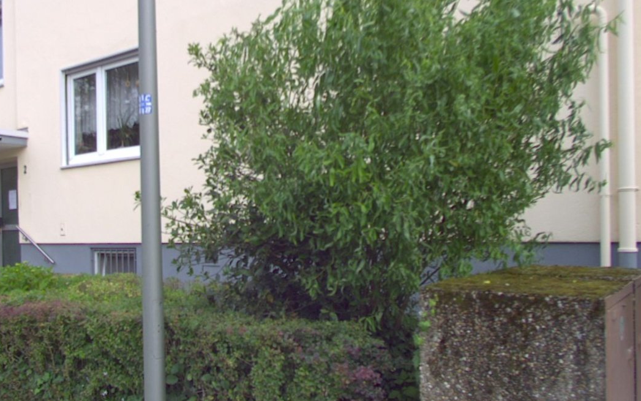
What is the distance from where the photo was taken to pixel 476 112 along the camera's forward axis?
2864mm

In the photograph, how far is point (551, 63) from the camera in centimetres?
304

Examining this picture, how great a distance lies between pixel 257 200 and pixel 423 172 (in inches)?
49.1

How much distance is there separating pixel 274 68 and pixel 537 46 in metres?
1.23

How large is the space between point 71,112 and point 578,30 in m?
6.81

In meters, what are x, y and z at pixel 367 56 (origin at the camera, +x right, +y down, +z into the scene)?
(0.20, -0.63, 2.89)

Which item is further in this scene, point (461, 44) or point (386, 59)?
point (386, 59)

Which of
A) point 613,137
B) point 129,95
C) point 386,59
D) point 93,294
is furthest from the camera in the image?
point 129,95

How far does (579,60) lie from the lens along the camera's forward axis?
329cm

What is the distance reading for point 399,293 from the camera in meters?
3.05

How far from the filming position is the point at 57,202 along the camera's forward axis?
8159mm

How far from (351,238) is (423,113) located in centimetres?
64

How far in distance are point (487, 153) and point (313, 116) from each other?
2.87 ft

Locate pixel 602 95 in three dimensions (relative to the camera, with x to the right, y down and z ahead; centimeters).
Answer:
(131, -48, 324)

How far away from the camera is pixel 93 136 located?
9280 mm

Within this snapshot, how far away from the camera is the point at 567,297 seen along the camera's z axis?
2283mm

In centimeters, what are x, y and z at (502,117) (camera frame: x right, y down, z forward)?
(79, -36, 294)

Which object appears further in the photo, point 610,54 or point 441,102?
point 610,54

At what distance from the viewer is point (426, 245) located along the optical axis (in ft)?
9.34

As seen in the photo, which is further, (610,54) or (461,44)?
(610,54)

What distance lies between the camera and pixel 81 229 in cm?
789

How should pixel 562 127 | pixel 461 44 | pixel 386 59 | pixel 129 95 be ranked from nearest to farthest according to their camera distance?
pixel 461 44 → pixel 386 59 → pixel 562 127 → pixel 129 95

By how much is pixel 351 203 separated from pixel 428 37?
2.63 ft
